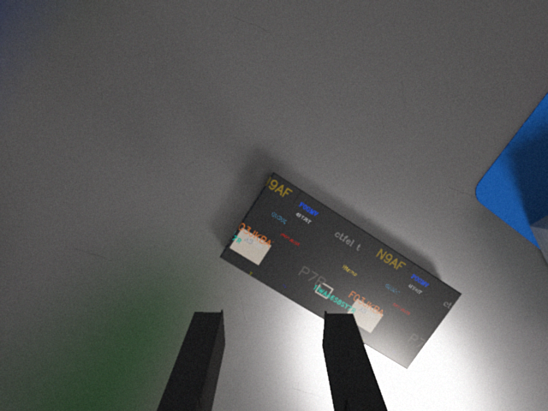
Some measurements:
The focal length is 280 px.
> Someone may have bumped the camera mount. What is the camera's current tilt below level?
83 degrees
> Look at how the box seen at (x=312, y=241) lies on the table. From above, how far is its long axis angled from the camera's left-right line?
33 degrees
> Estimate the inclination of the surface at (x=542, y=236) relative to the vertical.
0 degrees
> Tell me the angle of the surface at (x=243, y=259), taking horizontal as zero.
0 degrees
